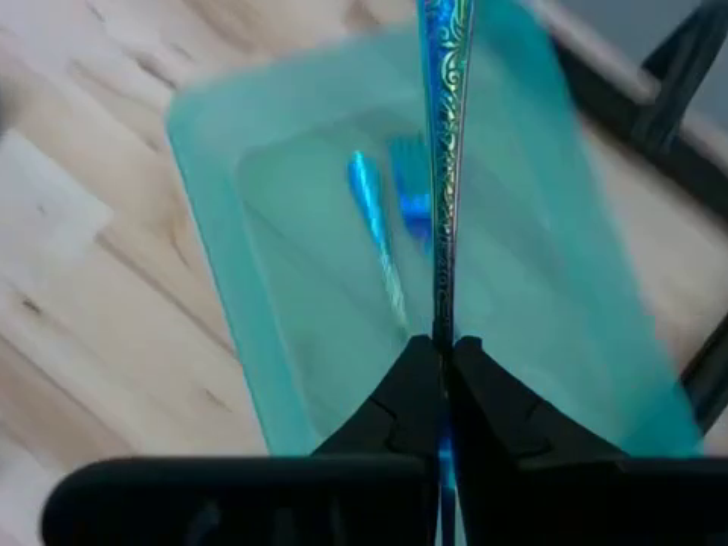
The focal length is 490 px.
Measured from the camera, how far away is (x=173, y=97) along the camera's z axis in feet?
1.032

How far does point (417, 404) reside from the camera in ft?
0.236

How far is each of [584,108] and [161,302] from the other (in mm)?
283

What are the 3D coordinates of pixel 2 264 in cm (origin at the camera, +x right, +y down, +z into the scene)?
(-21.8, -0.5, 30.6)

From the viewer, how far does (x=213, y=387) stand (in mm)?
291

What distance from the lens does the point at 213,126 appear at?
31.1cm

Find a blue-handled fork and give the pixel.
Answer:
(440,152)

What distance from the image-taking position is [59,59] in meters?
0.321

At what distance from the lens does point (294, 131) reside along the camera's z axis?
308 mm

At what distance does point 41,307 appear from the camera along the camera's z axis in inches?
11.88

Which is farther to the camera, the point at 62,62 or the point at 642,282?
the point at 62,62

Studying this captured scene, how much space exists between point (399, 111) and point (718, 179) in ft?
0.651

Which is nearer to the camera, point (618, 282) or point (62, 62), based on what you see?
point (618, 282)

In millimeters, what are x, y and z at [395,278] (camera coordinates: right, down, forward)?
(19, 3, 286)

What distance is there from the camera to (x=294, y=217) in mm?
301

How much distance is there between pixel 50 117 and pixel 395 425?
342 mm

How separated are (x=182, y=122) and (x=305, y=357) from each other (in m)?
0.166
